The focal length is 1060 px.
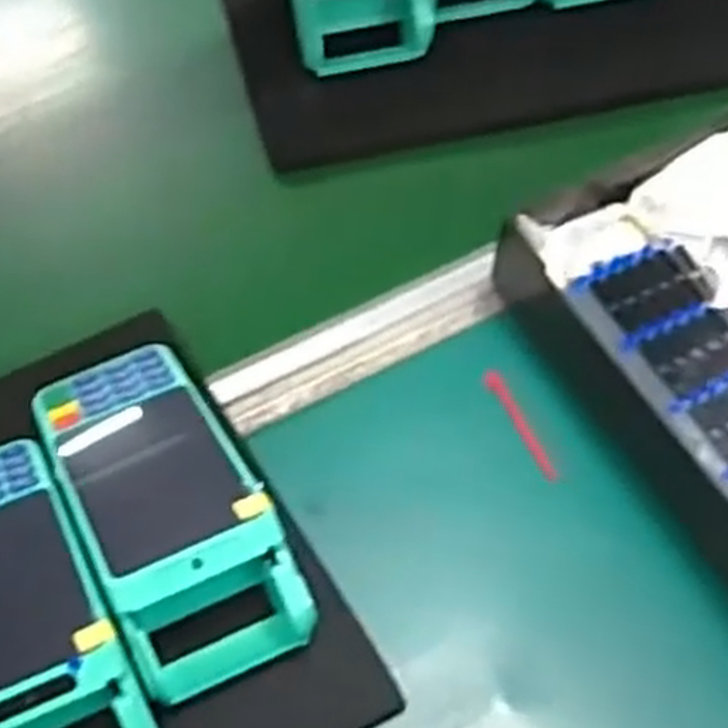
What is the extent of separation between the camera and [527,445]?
21.01 inches

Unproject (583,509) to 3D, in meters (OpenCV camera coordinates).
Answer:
(0.104, 0.070, 0.516)

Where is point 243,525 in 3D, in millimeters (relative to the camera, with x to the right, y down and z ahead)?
(-49, 66, 429)

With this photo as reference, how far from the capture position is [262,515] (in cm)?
43.1

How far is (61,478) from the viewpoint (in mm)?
469

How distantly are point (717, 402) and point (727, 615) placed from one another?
98 millimetres

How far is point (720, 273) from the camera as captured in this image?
0.57 m

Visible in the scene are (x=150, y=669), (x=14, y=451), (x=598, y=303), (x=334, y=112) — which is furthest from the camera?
(x=334, y=112)

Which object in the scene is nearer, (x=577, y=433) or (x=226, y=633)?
(x=226, y=633)

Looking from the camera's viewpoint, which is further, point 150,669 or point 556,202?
point 556,202

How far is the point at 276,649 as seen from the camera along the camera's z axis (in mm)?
448

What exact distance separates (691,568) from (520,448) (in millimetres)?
97

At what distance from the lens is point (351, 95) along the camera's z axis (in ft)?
2.17

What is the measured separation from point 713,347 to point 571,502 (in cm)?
10.0

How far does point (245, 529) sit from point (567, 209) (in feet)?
0.84

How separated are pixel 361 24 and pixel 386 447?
27.4 cm

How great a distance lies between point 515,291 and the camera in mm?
571

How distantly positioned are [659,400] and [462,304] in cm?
11.9

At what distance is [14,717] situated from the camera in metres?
0.39

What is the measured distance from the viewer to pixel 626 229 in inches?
22.41

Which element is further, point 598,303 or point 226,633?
point 598,303

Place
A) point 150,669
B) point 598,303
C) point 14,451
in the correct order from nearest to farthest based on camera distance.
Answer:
point 150,669
point 14,451
point 598,303

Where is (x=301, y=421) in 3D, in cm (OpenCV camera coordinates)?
(-3.2, 3.0, 54.0)
